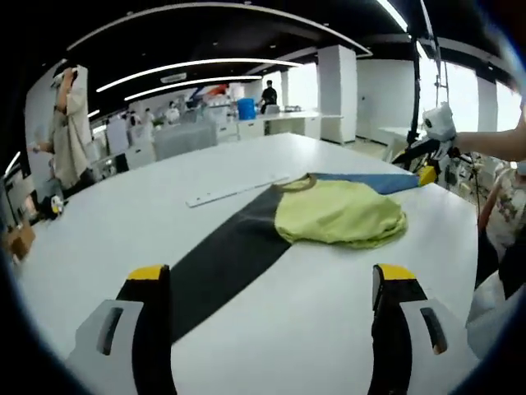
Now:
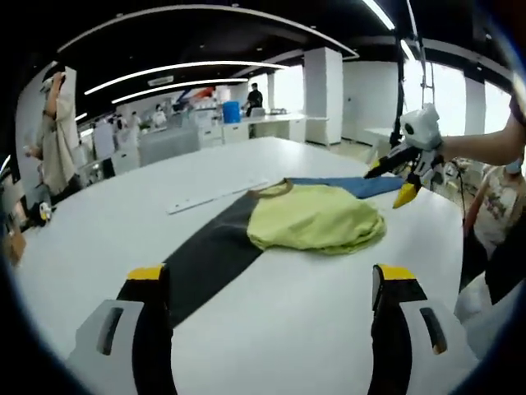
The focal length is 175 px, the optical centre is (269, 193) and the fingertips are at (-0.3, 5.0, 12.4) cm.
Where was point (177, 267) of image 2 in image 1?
[201, 261]
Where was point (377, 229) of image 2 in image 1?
[401, 224]
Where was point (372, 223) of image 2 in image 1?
[396, 218]
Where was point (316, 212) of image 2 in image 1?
[344, 206]
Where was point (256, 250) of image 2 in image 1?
[285, 243]
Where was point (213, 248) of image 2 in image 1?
[240, 240]
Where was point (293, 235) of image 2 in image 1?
[321, 229]
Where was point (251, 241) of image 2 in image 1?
[280, 234]
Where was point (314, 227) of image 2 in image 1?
[342, 221]
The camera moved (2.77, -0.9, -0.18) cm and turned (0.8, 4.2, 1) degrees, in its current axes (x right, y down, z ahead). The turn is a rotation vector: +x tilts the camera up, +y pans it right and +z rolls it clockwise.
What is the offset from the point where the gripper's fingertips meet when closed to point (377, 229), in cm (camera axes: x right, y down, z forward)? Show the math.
Match in image 1: (401, 224)
Lens distortion: too large to triangulate
Estimated depth ≈ 28.0 cm
Right of the camera ≈ 20.4 cm
Down from the camera ≈ 6.7 cm
From the fingertips = (right, down, depth) - fingertips = (20.4, 6.7, 28.0) - (-0.3, 5.0, 12.4) = (20.7, 1.7, 15.6) cm
If I closed now, would that point be between the fingertips? no
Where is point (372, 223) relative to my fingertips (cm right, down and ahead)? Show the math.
Match in image 1: (396, 218)
Lens distortion: too large to triangulate
Estimated depth ≈ 28.1 cm
Right of the camera ≈ 19.1 cm
Down from the camera ≈ 5.5 cm
From the fingertips = (right, down, depth) - fingertips = (19.1, 5.5, 28.1) - (-0.3, 5.0, 12.4) = (19.4, 0.5, 15.7) cm
If I closed now, would that point be between the fingertips? no
